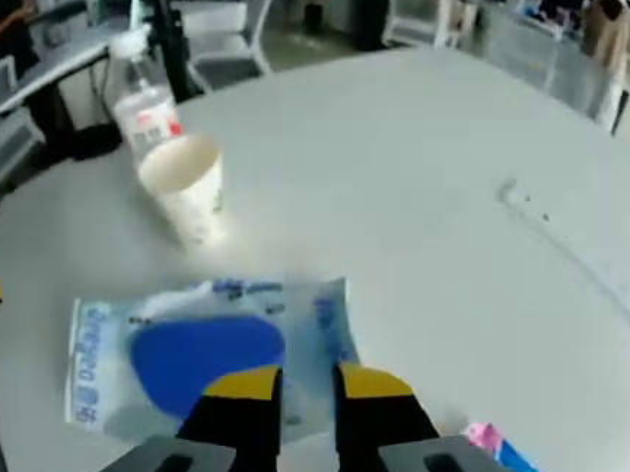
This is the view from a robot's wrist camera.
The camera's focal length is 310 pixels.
| estimated depth of the spot at pixel (288,370) (millimetres) | 180 |
| the spot at pixel (254,274) to the spot at pixel (358,26) dist (millimetres) | 3619 |
| deeper of the spot at pixel (358,26) and the spot at pixel (445,414) | spot at pixel (358,26) |
| the spot at pixel (254,274) rearward offset from the spot at pixel (430,345) (millimetres) | 38 |
